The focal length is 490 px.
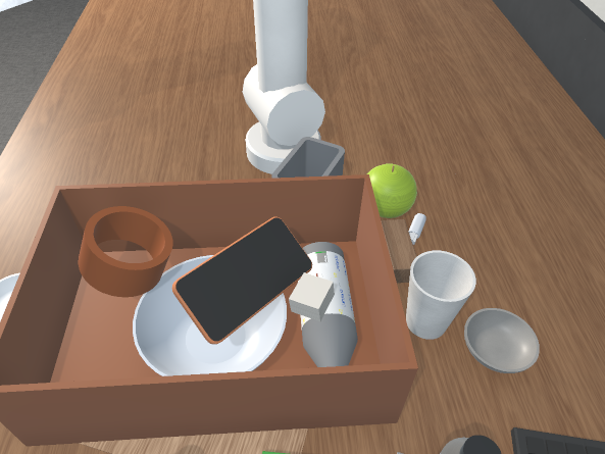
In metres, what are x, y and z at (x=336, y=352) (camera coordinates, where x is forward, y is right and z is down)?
(0.518, 0.035, 0.132)

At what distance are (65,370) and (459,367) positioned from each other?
1.460 ft

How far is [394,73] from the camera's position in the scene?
3.329ft

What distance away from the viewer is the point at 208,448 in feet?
1.638

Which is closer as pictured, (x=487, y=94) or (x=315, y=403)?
(x=315, y=403)

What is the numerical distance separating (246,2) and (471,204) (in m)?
0.836

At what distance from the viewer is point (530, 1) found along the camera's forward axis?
3.596 feet

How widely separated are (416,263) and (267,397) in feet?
0.730

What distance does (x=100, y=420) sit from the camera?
0.466m

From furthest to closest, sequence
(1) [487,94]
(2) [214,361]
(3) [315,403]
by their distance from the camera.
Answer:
(1) [487,94], (2) [214,361], (3) [315,403]

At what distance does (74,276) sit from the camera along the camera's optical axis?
620 millimetres

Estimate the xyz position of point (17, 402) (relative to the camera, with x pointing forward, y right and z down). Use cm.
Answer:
(42.8, -24.7, 15.3)

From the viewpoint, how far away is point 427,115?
912 millimetres

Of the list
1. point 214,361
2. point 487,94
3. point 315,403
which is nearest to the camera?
point 315,403

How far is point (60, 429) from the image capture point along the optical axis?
1.554 feet

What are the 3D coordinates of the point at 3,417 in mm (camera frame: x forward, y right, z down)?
(447, -272, 173)

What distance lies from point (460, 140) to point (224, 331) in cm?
57.0

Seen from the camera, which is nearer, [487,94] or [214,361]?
[214,361]

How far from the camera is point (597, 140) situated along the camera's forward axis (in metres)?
0.868

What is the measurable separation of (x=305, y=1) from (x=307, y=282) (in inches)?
14.31

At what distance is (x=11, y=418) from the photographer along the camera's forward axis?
0.450 m

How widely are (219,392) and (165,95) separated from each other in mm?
674
